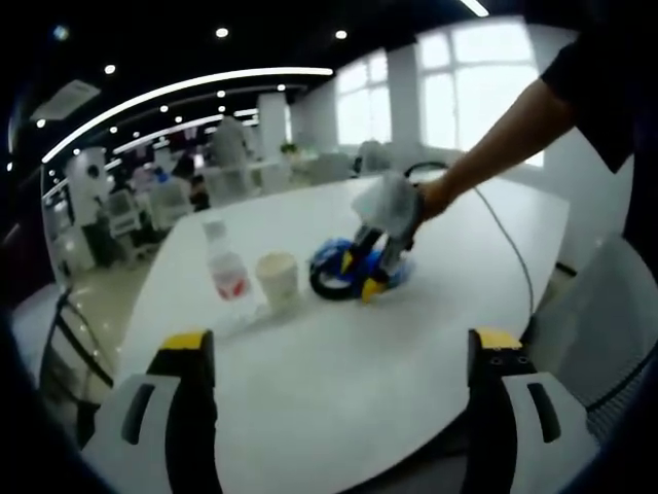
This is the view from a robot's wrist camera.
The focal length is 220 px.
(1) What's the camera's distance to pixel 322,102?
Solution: About 4538 mm from the camera.
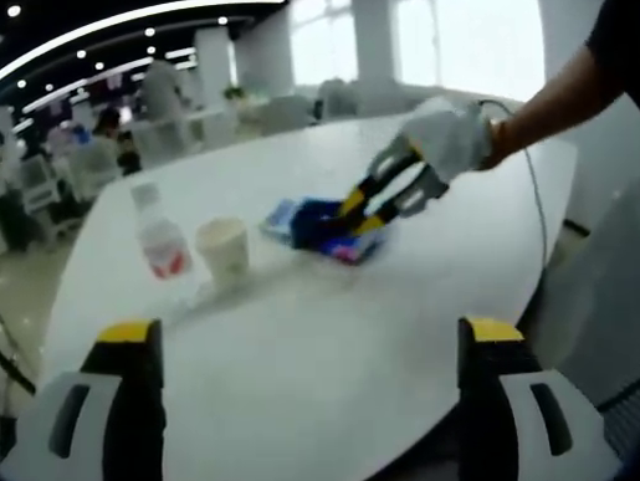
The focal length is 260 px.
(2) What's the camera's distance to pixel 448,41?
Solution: About 1830 mm from the camera.
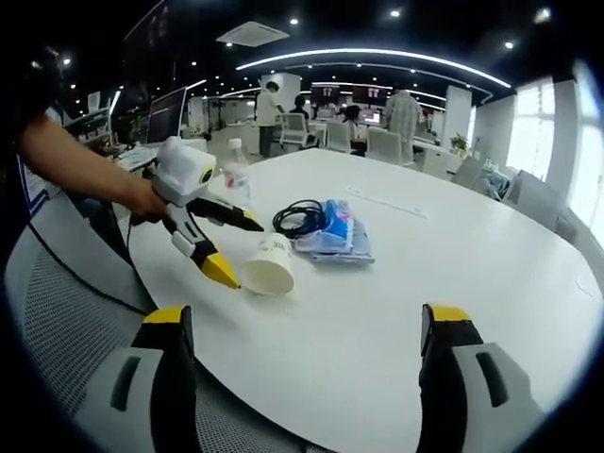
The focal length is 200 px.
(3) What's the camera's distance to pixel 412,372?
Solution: About 163 mm from the camera.
